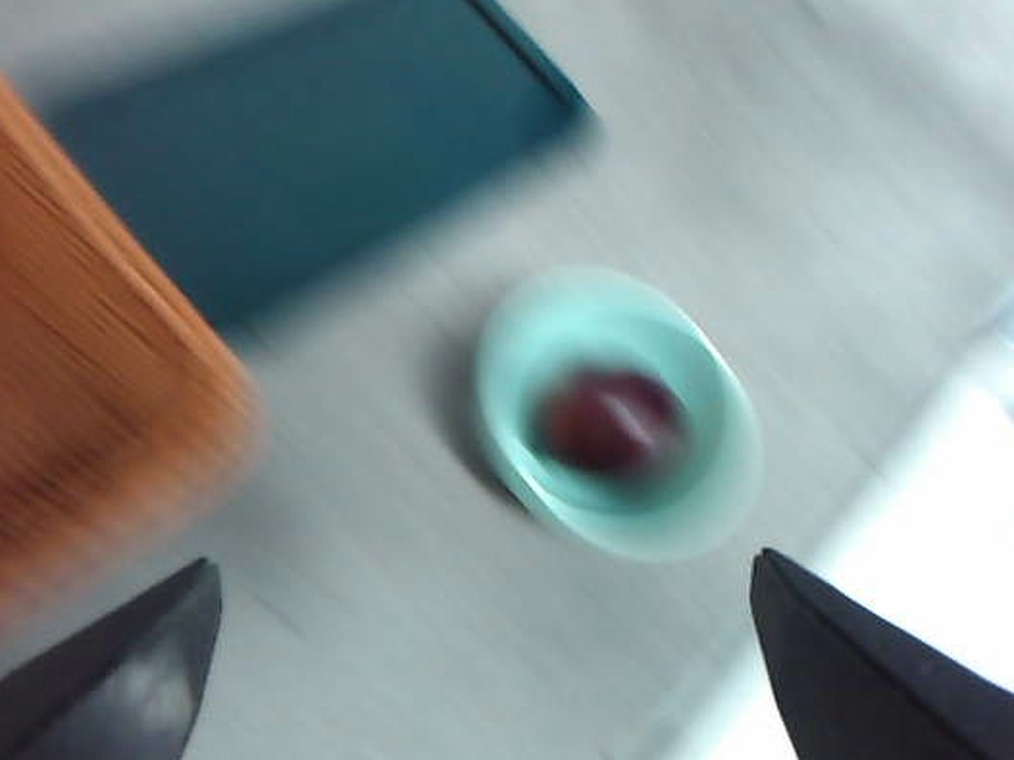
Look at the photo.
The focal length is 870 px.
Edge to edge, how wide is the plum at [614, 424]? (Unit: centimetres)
6.6 centimetres
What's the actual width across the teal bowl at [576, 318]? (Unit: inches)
Close to 6.3 inches.
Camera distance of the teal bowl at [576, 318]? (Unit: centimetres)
Depth: 41.9 centimetres.
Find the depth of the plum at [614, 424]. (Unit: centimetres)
The plum at [614, 424] sits about 38.5 centimetres away.
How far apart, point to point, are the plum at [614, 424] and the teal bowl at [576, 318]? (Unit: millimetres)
About 61 millimetres.
